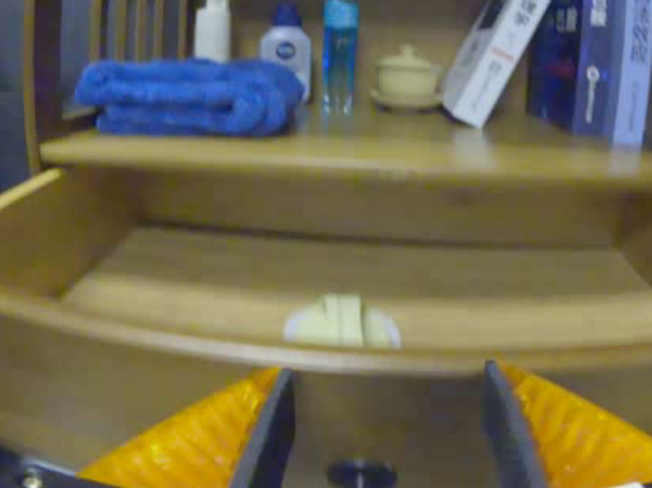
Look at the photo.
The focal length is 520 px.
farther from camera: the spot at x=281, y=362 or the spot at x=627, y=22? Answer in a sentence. It's the spot at x=627, y=22.
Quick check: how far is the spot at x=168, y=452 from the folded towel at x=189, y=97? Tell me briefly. 0.333 m or so.
